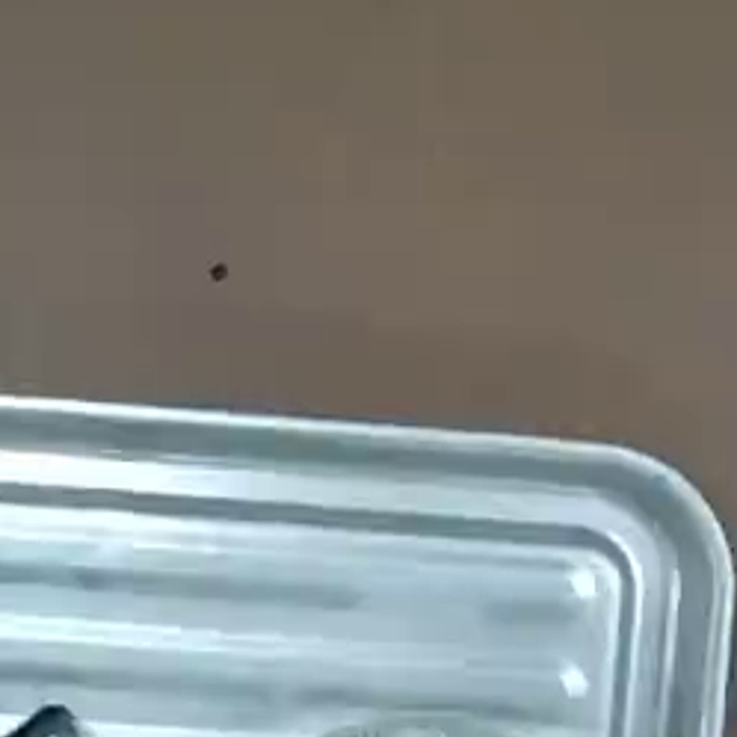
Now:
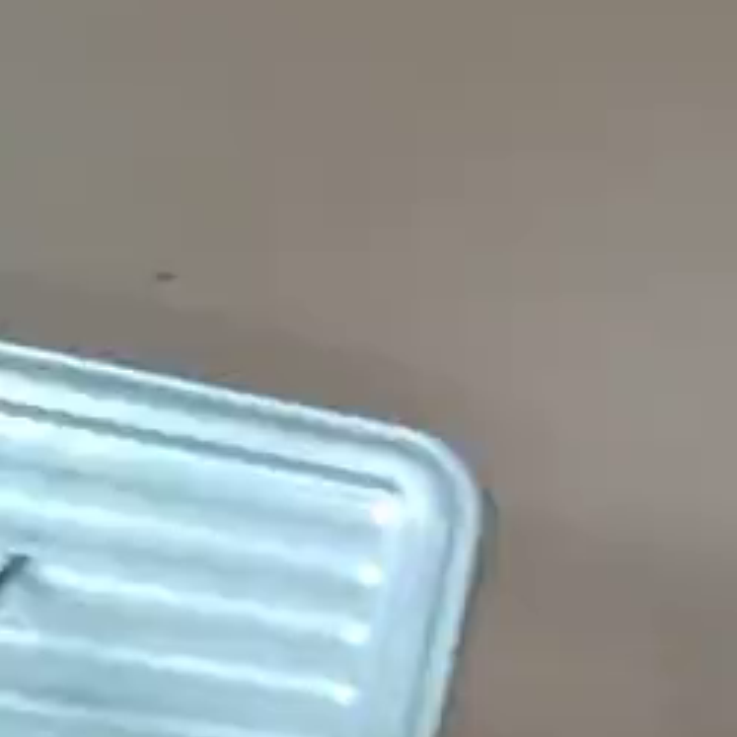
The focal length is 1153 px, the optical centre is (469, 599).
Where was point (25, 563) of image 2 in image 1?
[63, 718]
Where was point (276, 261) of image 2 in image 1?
[382, 222]
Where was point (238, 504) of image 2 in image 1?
[365, 595]
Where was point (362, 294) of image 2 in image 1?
[517, 252]
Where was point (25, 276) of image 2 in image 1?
[22, 299]
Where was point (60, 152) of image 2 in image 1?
[53, 112]
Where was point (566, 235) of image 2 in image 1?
out of view
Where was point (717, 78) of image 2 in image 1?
out of view
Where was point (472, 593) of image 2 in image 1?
out of view
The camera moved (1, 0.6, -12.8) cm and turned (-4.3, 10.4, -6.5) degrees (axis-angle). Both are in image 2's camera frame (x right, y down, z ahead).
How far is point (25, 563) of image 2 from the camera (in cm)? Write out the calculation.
Same point in image 1: (63, 718)
Lens distortion: small
Corrected for the turn = (63, 718) rotated by (4.3, -10.4, 6.5) degrees = (-196, 574)
Parallax in x = -196 - 25 = -221 px
Pixels from centre = -196 - 469 = -665 px
Depth = (focal length * move right - pixels from centre * move ahead) / parallax = (1153 * 1 - (-665) * (-12.8)) / (-221) = (1153 - 8512) / (-221) = -7359 / (-221) = 33.3 cm
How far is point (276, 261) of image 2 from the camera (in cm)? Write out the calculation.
Same point in image 1: (382, 222)
Lens distortion: small
Corrected for the turn = (382, 222) rotated by (4.3, -10.4, 6.5) degrees = (212, 91)
Parallax in y = 91 - 261 = -170 px
Pixels from centre = 91 - 599 = -508 px
Depth = (focal length * move down - pixels from centre * move ahead) / parallax = (1153 * 0.6 - (-508) * (-12.8)) / (-170) = (691.8 - 6502.4) / (-170) = -5810.6 / (-170) = 34.2 cm
